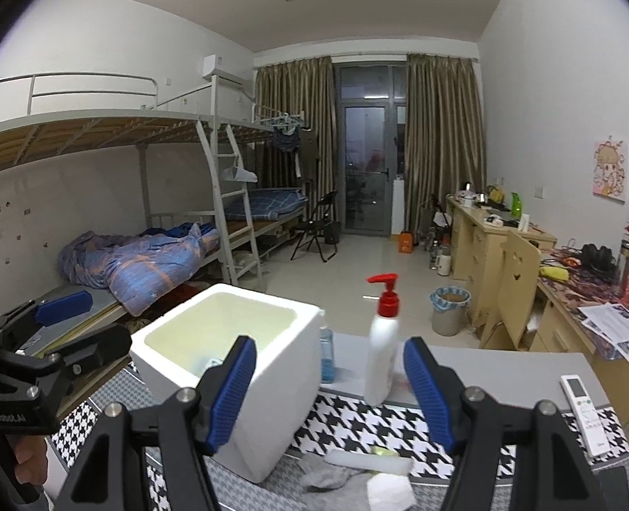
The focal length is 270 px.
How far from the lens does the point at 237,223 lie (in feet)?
9.202

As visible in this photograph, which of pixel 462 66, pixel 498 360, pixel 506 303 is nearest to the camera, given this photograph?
pixel 498 360

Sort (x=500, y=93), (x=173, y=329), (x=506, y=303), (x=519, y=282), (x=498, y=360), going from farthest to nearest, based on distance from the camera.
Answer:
1. (x=500, y=93)
2. (x=506, y=303)
3. (x=519, y=282)
4. (x=498, y=360)
5. (x=173, y=329)

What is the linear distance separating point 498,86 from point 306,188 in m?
2.928

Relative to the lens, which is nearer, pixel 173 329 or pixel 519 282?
pixel 173 329

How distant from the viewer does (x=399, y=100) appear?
3234 millimetres

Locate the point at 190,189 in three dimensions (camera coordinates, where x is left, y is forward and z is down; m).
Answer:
(1.438, 2.865, -0.781)

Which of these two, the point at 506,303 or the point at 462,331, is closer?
the point at 506,303

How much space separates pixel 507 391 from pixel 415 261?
9.010 ft

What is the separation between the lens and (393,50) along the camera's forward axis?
286.6 cm

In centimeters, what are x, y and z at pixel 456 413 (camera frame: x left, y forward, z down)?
(-4.3, 6.4, 4.8)

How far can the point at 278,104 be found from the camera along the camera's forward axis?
142.68 inches

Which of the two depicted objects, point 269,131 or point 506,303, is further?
point 269,131

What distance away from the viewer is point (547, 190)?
4.544 ft

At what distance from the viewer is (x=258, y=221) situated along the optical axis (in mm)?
3055

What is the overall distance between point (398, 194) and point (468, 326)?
2.338 meters

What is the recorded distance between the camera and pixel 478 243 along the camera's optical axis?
64.38 inches

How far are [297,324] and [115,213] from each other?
2468 mm

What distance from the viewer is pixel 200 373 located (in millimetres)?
337

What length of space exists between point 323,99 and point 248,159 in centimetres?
142.4

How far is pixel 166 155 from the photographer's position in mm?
2432

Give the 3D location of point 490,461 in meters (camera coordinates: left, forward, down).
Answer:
(-0.044, 0.042, 0.051)

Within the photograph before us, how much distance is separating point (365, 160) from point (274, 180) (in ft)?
4.515
